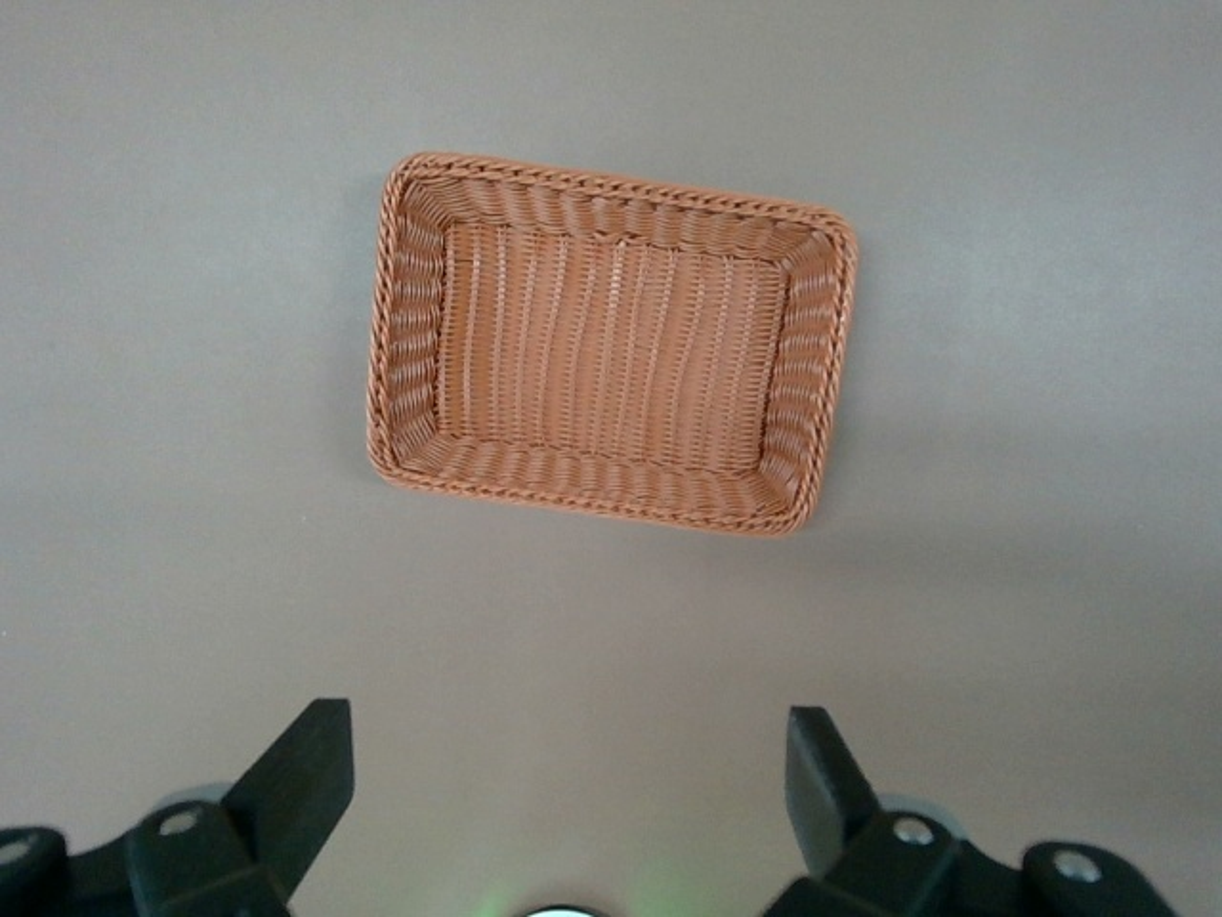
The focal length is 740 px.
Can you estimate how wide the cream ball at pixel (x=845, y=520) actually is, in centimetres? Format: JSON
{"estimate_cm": null}
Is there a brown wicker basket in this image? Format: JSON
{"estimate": true}
